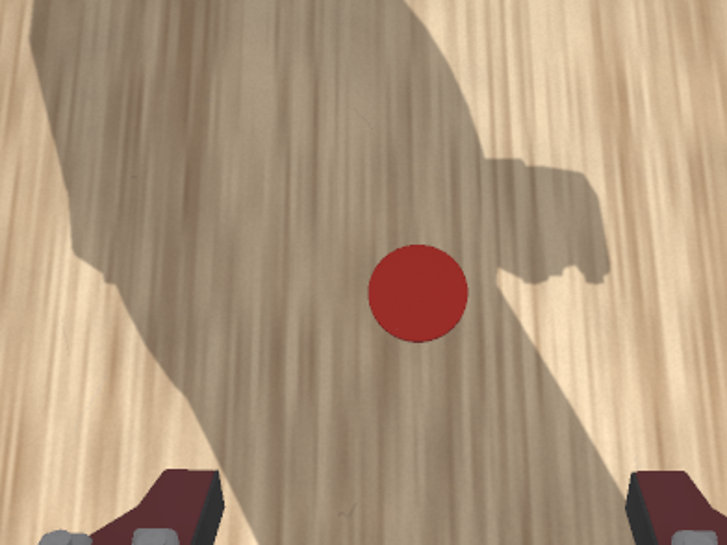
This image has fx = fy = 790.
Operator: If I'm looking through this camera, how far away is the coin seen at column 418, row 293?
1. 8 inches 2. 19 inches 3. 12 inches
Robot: 1. 8 inches
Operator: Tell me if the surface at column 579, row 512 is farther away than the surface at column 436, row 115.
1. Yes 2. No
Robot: 2. No
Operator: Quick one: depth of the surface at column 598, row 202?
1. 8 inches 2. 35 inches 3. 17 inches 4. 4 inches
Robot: 1. 8 inches
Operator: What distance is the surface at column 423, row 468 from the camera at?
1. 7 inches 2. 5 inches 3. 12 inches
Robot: 1. 7 inches
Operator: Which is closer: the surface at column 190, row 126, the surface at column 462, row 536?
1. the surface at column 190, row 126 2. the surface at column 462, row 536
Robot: 2. the surface at column 462, row 536
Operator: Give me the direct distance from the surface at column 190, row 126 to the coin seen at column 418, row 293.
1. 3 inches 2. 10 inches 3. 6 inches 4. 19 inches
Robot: 1. 3 inches
